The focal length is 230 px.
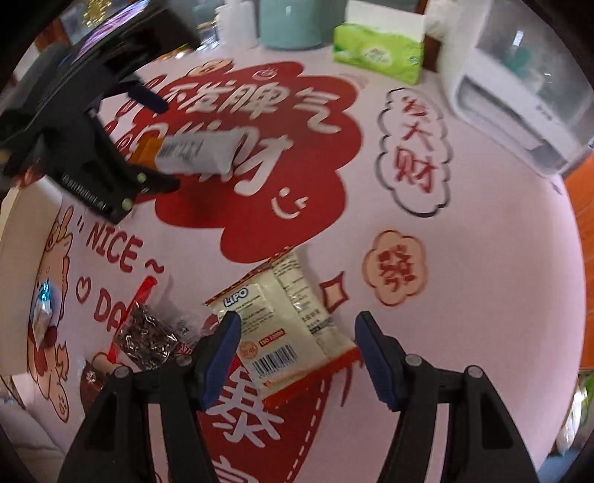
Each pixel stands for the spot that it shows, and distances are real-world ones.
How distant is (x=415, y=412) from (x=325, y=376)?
7.8cm

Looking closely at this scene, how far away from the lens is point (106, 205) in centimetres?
10.1

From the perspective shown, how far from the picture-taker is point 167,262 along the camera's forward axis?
0.509 feet

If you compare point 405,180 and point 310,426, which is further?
point 405,180

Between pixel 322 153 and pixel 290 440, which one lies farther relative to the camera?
pixel 322 153

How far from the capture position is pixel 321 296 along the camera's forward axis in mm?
146

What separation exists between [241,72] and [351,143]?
8.45 inches

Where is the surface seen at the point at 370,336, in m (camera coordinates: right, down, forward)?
(0.033, 0.036, 0.094)

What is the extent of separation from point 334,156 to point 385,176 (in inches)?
1.88

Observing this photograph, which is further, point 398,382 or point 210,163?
point 210,163

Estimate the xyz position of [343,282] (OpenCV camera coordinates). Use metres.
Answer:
(0.030, 0.018, 0.149)

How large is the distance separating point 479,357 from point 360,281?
12.5 centimetres

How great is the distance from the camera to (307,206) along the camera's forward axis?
16.7 cm

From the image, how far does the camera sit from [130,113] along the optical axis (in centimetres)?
23.2

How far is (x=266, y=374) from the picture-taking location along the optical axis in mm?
120

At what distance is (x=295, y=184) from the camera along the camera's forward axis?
173mm

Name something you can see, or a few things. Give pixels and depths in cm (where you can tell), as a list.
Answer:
- white appliance (520,112)
- snack bar (197,151): 16.5 cm

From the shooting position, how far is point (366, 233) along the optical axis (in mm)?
159
